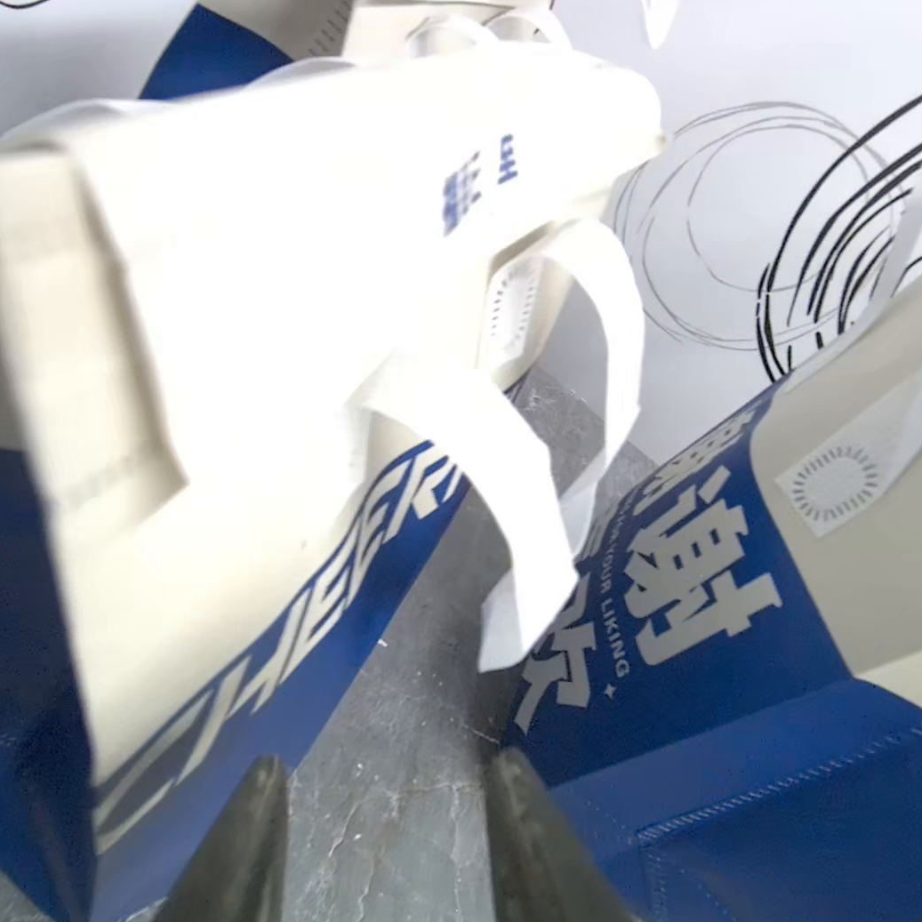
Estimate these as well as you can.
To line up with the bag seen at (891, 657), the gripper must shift right.
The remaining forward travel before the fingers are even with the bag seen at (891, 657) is 68 mm.
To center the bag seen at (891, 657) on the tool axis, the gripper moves 151 mm right and 46 mm down.
